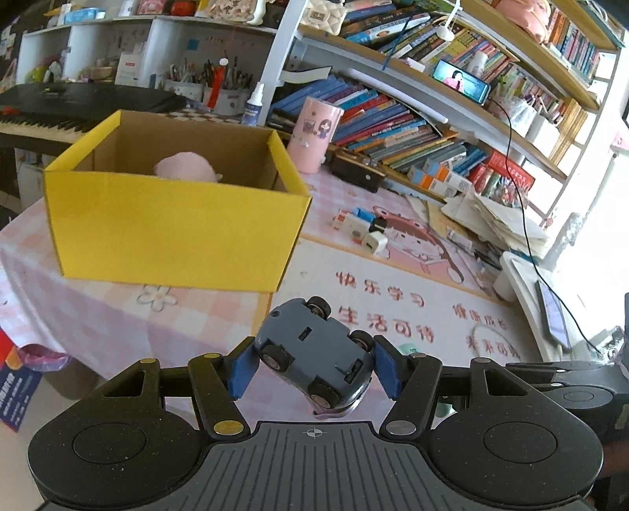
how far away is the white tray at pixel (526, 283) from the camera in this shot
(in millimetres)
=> Around 449mm
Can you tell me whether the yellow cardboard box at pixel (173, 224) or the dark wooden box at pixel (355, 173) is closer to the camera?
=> The yellow cardboard box
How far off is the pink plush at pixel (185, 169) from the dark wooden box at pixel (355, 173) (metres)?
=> Around 0.442m
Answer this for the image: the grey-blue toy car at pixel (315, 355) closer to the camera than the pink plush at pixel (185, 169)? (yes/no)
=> Yes
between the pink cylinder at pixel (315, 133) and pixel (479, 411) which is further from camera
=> The pink cylinder at pixel (315, 133)
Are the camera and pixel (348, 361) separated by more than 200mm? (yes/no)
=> No
